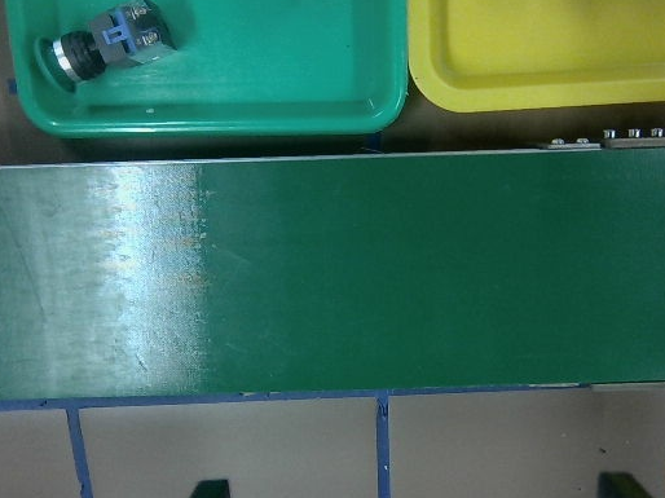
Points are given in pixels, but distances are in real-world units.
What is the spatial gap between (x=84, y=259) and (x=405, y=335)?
0.20m

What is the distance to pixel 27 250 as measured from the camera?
38.1cm

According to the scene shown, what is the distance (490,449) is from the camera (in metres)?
0.47

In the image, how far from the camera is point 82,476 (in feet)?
1.60

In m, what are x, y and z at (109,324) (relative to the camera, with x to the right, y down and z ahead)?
(-0.141, 0.048, 0.388)

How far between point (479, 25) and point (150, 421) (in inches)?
14.87

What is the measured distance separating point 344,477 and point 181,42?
345 mm

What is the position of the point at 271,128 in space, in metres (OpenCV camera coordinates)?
(-0.039, -0.077, 0.393)

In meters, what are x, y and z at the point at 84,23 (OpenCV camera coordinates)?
(-0.163, -0.148, 0.412)

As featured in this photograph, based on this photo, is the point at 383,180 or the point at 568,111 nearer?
the point at 383,180

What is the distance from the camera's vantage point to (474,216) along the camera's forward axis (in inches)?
14.19

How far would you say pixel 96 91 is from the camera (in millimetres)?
420

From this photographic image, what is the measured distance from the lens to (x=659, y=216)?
356 millimetres

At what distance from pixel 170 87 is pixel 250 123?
67 millimetres

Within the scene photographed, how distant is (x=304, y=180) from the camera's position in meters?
0.36

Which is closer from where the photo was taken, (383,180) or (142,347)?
(383,180)

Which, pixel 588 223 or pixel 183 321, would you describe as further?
pixel 183 321

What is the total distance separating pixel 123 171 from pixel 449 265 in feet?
0.67

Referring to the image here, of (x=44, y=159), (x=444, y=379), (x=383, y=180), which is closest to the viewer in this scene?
(x=383, y=180)

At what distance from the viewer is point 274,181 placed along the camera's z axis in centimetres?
36.1

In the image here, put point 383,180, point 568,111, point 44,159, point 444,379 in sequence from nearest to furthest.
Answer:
point 383,180, point 444,379, point 568,111, point 44,159

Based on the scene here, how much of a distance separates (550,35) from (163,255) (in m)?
0.29

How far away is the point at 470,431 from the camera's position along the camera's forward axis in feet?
1.51
